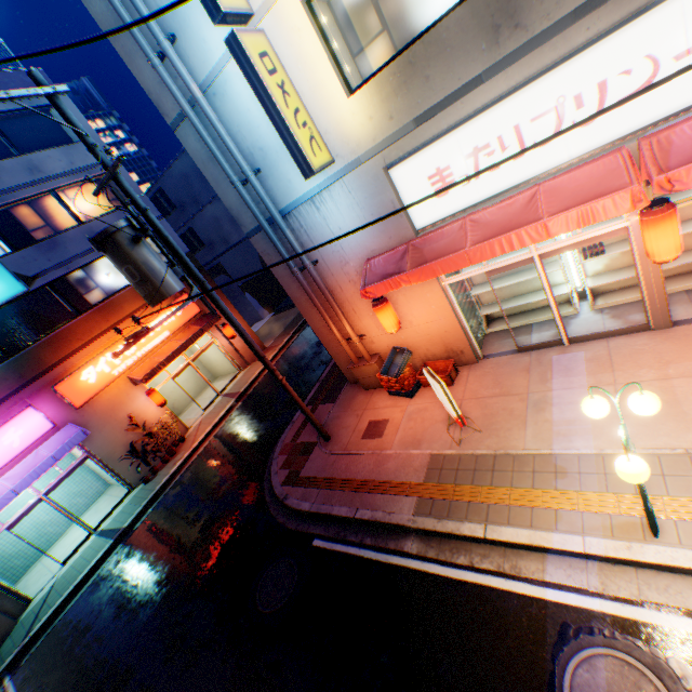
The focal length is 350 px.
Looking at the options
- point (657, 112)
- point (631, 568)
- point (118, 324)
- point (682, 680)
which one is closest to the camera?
point (682, 680)

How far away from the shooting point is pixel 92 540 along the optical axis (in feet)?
42.8

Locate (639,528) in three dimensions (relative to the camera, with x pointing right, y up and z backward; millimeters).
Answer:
(3960, -2458, -4668)

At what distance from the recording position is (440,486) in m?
6.84

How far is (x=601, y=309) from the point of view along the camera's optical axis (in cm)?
834

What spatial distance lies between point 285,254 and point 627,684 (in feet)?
30.9

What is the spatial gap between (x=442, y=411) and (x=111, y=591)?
36.0ft

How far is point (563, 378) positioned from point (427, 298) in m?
3.44

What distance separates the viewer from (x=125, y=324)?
50.3 ft

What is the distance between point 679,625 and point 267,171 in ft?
33.6

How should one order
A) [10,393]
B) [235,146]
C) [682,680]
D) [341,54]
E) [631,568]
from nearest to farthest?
[682,680]
[631,568]
[341,54]
[235,146]
[10,393]

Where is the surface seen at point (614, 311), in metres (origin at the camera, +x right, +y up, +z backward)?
(6.25, 0.79, -8.05)

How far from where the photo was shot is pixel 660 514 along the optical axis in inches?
183

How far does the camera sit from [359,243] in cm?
844

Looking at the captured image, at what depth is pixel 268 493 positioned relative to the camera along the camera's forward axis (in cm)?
990

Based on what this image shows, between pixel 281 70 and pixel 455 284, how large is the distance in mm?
6059

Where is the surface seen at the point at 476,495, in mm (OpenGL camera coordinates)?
(2359, -2712, -6266)

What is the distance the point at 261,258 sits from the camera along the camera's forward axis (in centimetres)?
2377

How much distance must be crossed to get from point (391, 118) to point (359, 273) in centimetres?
347

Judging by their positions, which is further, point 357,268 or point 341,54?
point 357,268

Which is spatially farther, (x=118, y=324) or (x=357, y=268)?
(x=118, y=324)

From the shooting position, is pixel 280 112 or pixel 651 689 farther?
pixel 280 112

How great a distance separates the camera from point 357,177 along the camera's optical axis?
24.5ft
